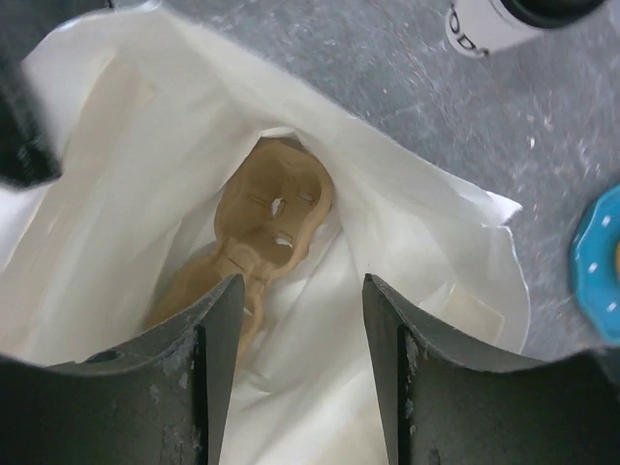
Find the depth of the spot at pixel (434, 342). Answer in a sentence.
From the viewpoint of this photo, the spot at pixel (434, 342) is 84 millimeters away.
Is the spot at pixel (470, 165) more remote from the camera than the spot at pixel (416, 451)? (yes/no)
Yes
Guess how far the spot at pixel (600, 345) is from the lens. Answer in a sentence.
Seen from the camera, the spot at pixel (600, 345) lies at a depth of 403 millimeters.
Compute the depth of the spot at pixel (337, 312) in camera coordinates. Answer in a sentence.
In camera coordinates, the spot at pixel (337, 312) has a depth of 364 millimeters.
